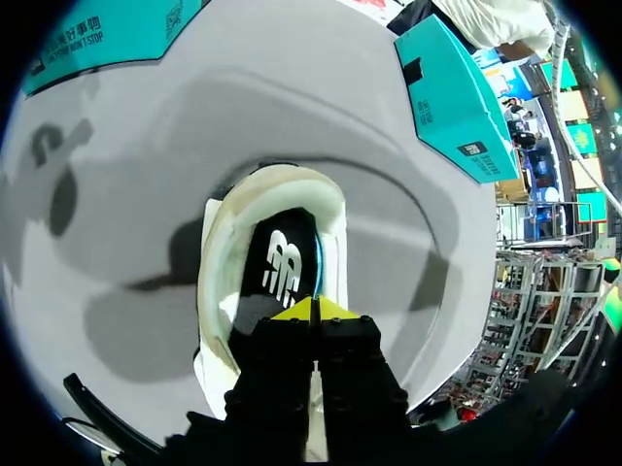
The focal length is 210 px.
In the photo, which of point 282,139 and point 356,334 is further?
point 282,139

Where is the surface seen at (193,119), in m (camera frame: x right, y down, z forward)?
(-0.116, -0.099, 0.154)

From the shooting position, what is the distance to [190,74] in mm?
147

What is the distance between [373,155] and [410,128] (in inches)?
4.89

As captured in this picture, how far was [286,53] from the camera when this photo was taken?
0.200 metres

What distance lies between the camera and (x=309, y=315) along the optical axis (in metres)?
0.087

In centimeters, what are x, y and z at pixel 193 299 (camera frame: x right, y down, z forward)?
(-10.8, 6.7, 15.1)

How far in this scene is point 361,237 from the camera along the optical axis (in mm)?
236

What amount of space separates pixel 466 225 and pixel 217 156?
0.501 meters

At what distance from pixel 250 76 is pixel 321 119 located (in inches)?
3.90

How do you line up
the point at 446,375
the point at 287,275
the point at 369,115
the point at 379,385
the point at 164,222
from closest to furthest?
1. the point at 379,385
2. the point at 287,275
3. the point at 164,222
4. the point at 369,115
5. the point at 446,375

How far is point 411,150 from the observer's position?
29.4cm

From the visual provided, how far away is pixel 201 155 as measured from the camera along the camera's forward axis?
159 mm

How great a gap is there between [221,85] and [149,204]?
139 mm

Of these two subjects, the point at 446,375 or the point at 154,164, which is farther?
the point at 446,375

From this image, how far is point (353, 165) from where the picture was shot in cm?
23.5

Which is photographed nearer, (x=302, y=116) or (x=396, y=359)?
(x=302, y=116)

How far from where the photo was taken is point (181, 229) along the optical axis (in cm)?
15.0

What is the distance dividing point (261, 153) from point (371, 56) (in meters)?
0.298

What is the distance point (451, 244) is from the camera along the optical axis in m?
0.348

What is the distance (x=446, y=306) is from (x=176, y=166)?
0.499m

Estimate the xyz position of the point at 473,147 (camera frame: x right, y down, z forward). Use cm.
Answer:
(29.8, -14.4, 28.5)

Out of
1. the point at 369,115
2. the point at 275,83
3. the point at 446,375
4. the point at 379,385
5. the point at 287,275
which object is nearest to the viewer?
the point at 379,385
